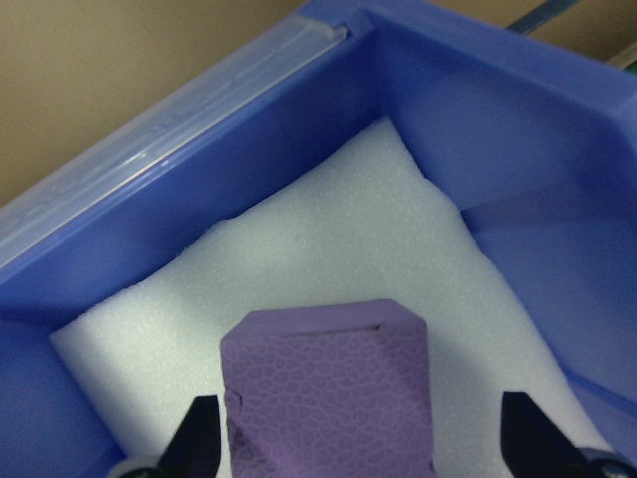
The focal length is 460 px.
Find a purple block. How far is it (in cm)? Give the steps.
Position in the image: (328, 389)
Edges: (225, 402), (429, 387)
Apparent size = sqrt((429 - 225)**2 + (402 - 387)**2) = 205 px
Actual size ~ 6.3 cm
Distance = focal length * actual size / apparent size = 460 * 6.3 / 205 = 14.1 cm
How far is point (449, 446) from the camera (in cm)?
19.1
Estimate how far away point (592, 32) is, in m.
0.225
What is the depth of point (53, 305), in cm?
18.2
